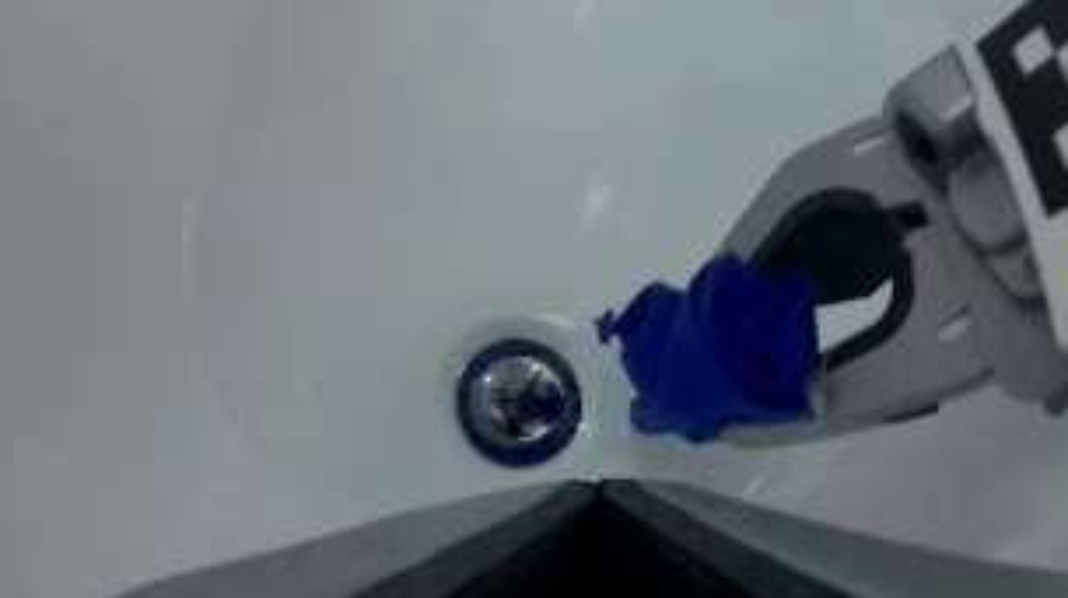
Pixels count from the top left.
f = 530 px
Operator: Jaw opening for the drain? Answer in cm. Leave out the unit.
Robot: 5.8
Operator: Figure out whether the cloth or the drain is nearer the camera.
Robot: cloth
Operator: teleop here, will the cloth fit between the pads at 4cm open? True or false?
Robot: false
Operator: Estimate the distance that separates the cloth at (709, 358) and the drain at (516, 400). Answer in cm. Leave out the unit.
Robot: 12.4
